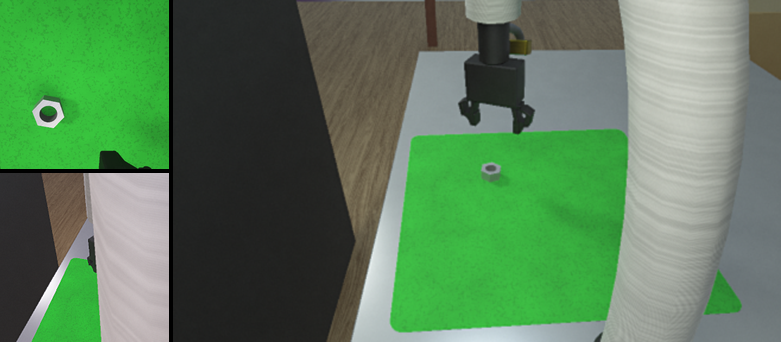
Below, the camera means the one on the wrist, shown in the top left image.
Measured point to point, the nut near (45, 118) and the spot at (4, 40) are 9.9 cm apart.
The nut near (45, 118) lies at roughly 19.5 cm from the camera.
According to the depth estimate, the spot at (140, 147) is 23.7 cm from the camera.
